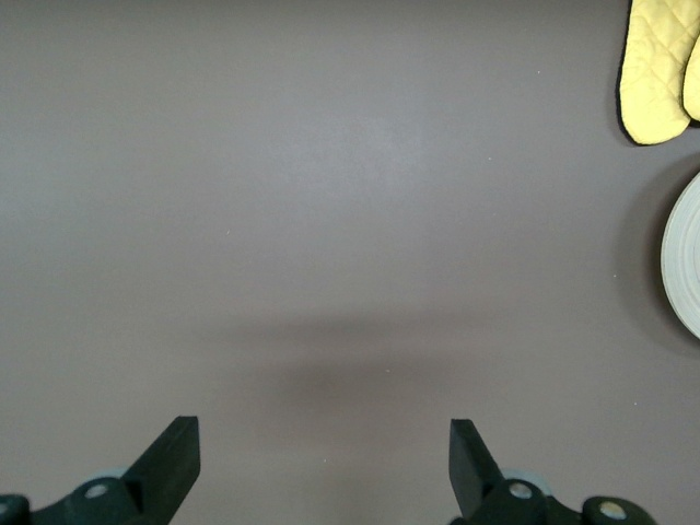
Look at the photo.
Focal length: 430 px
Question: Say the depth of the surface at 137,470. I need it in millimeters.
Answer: about 116 millimeters

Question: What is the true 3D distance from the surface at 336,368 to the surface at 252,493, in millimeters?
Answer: about 230 millimeters

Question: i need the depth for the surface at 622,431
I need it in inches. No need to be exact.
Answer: about 24 inches

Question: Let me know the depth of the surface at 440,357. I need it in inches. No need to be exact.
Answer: about 23 inches

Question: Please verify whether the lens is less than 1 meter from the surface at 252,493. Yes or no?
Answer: yes

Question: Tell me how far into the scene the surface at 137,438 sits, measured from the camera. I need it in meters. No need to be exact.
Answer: about 0.61 meters

